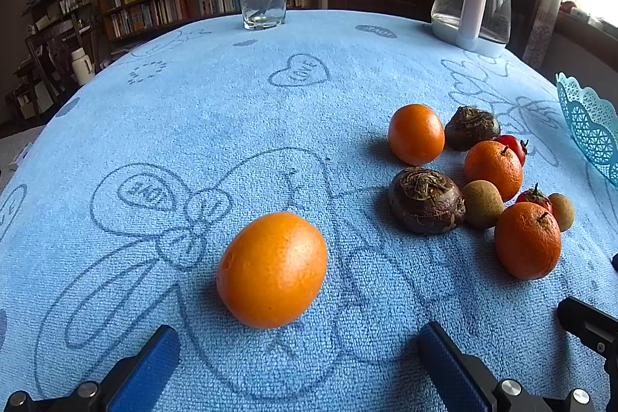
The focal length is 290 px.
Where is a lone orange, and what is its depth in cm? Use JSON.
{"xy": [272, 269], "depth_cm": 9.1}
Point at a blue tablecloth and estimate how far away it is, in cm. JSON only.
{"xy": [254, 96], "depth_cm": 22.1}
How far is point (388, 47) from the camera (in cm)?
30.6
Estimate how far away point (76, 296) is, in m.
0.12
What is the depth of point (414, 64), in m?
0.27
